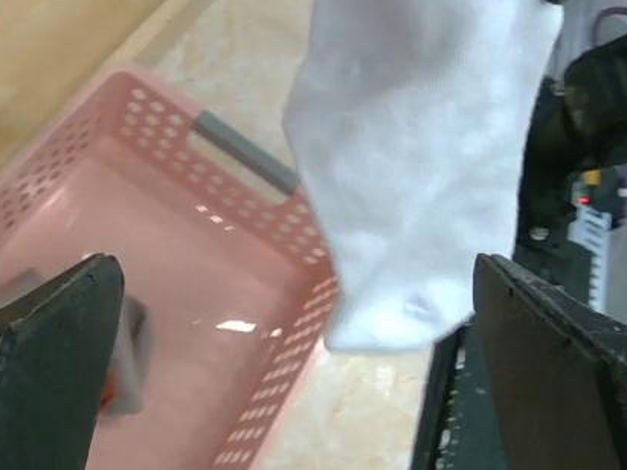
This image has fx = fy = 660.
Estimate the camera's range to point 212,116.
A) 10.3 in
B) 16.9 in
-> B) 16.9 in
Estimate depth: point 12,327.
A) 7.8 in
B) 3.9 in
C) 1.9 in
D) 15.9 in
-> B) 3.9 in
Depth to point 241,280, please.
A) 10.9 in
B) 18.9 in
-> B) 18.9 in
